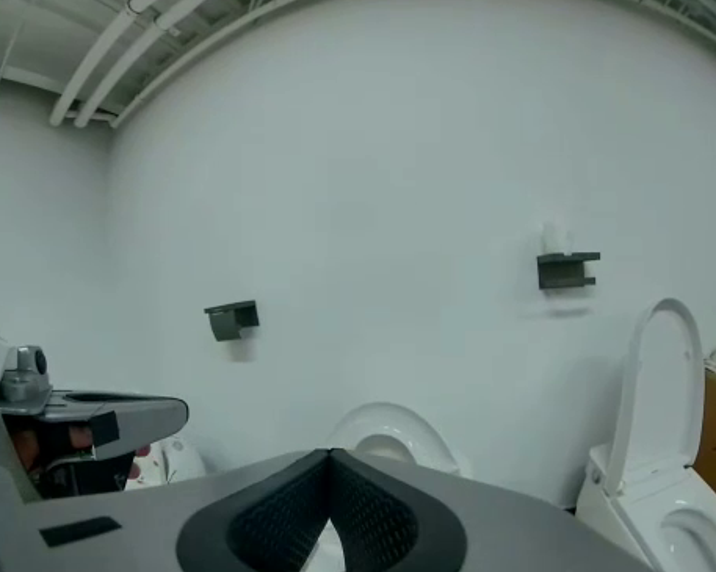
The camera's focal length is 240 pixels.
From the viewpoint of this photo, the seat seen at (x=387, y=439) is 431 mm away.
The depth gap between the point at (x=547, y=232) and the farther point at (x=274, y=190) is 214 mm.
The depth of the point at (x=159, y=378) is 974 mm.
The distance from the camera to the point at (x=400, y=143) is 720 mm.
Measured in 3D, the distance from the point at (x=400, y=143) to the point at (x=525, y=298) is 599 mm.
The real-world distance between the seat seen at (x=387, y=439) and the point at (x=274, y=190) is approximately 840 mm.
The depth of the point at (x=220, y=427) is 881 mm.
